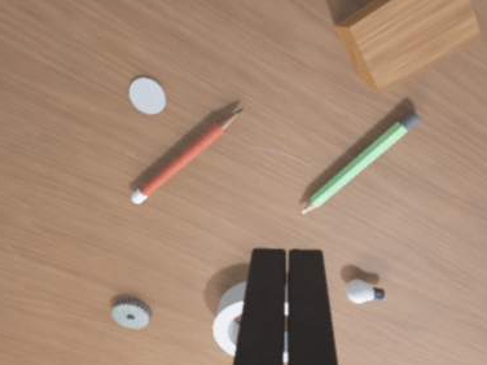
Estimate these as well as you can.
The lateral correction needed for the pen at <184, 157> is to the left.
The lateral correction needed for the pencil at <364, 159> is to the right.
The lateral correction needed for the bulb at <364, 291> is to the right.
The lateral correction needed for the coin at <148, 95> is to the left.
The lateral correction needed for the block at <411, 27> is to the right.
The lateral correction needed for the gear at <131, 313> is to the left.
